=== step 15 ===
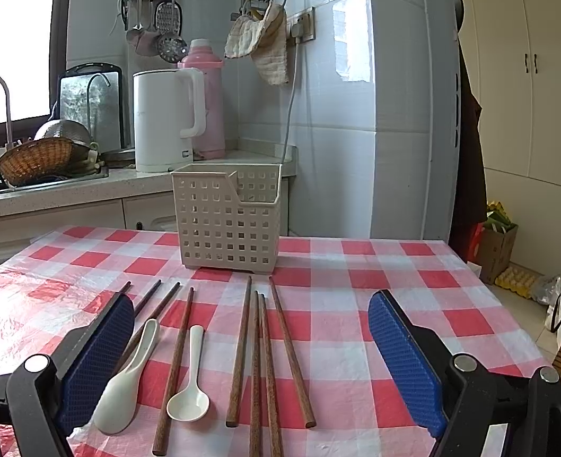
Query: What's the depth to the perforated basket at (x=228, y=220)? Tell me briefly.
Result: The depth of the perforated basket at (x=228, y=220) is 44.6 cm.
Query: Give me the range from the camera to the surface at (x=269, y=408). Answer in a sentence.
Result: The surface at (x=269, y=408) lies at roughly 23.7 cm from the camera.
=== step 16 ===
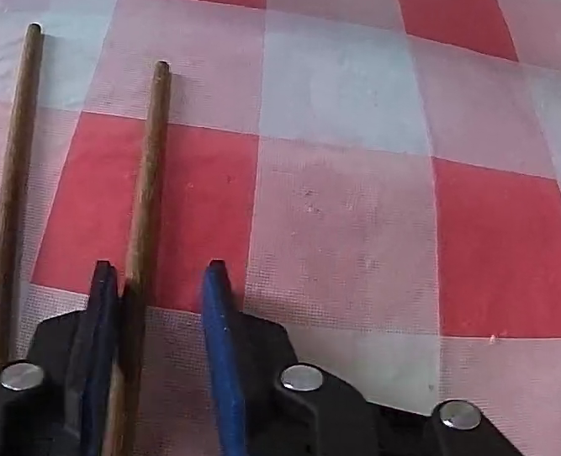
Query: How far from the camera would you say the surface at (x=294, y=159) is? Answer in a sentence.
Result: The z-distance from the camera to the surface at (x=294, y=159) is 15.6 cm.
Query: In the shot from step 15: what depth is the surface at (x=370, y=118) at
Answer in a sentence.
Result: The surface at (x=370, y=118) appears at a camera distance of 60.6 cm.
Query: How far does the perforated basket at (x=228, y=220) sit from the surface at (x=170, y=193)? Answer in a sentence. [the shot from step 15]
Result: The Euclidean distance from the surface at (x=170, y=193) to the perforated basket at (x=228, y=220) measures 35.6 cm.
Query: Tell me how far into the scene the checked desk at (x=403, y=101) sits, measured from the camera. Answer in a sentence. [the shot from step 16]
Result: The distance between the camera and the checked desk at (x=403, y=101) comes out to 17.4 cm.
